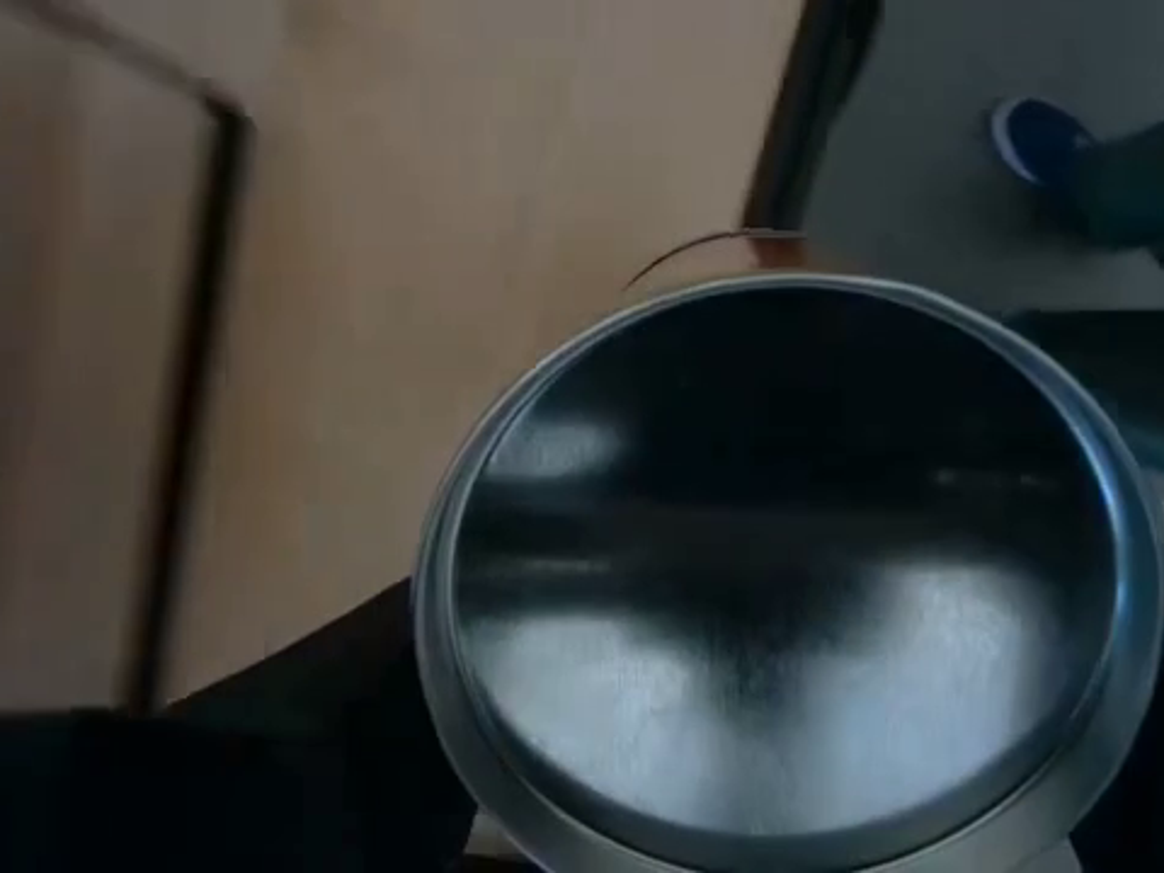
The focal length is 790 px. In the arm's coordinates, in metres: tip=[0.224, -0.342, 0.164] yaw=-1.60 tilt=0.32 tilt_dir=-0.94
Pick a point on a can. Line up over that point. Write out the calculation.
Can: at (791, 571)
Spot straight below the gripper: (769, 579)
Offset right in the picture ≈ -0.007 m (measured in the arm's xy plane; from this camera angle, the point appears right of the landing spot)
Offset up in the picture ≈ 0.011 m
Picture right, in the arm's axes = (cos(yaw), sin(yaw)) = (cos(-1.60), sin(-1.60)) = (-0.029, -1.000)
Picture up, in the arm's axes = (-sin(yaw), cos(yaw)) = (1.000, -0.029)
Move = offset right × picture right + offset up × picture up = -0.007 × (-0.029, -1.000) + 0.011 × (1.000, -0.029) = (0.011, 0.007) m
Target = tip + move = (0.224, -0.342) + (0.011, 0.007) = (0.235, -0.335) m
Length of the move = √(0.011² + 0.007²) = 0.013 m
Already lined up (within 0.02 m)? 0.013 < 0.02, so yes
